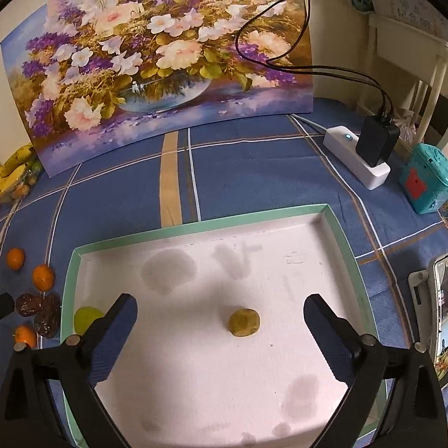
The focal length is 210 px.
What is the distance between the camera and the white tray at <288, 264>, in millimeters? 199 mm
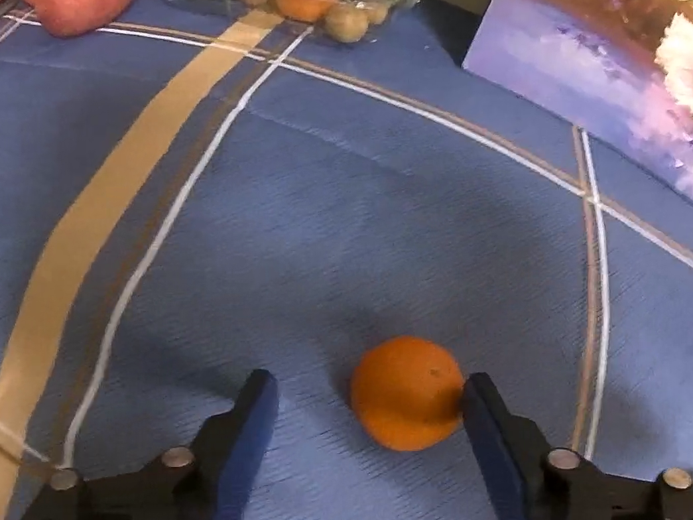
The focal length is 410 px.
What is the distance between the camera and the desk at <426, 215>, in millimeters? 178 mm
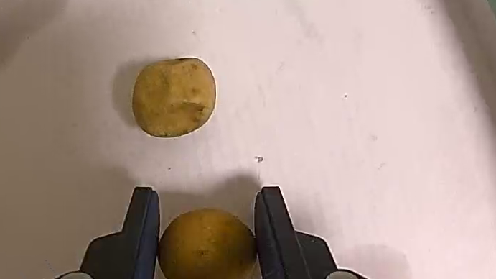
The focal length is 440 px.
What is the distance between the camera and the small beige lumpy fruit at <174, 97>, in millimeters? 125 mm
